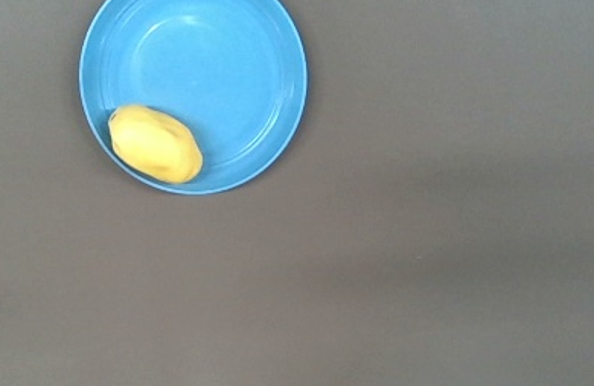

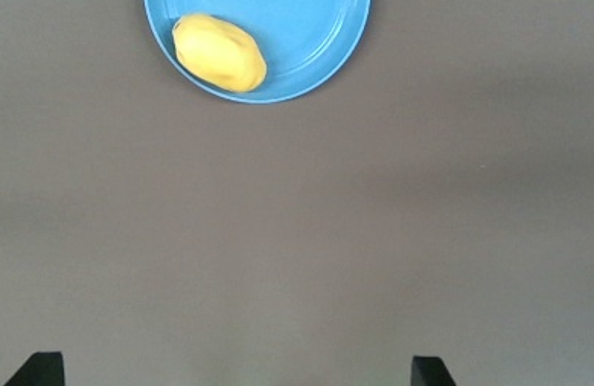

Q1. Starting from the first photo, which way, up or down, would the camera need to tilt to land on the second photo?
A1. down

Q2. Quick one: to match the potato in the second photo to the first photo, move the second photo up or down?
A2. down

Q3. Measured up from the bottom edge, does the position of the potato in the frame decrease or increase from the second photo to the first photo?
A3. decrease

